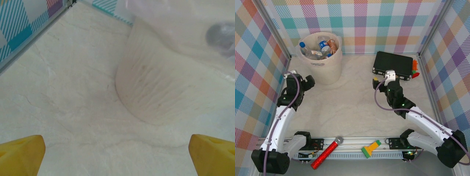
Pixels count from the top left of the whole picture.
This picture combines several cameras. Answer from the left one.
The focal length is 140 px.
(1) Should the TCP slide left or right to align with the bin near (154, 91)?
Solution: Right
(2) how much further does the gripper need to advance to be level with the bin near (154, 91)
(Unit: cm) A rough figure will do. Don't use digits.
Solution: Fourteen centimetres
